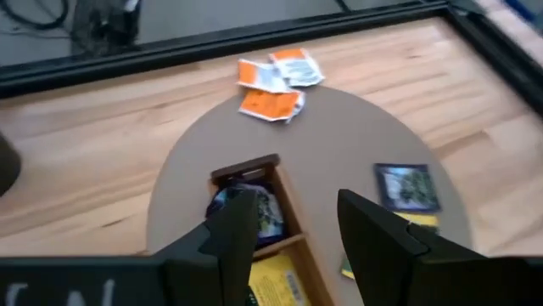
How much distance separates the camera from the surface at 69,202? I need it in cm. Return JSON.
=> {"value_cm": 29.1}
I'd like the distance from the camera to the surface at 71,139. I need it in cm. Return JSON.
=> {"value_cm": 32.5}
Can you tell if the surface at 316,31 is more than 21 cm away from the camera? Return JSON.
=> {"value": true}
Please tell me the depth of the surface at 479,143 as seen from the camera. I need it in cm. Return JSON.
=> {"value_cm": 40.3}
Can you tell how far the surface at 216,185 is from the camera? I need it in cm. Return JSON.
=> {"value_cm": 26.4}
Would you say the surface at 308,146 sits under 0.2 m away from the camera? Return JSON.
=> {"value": false}
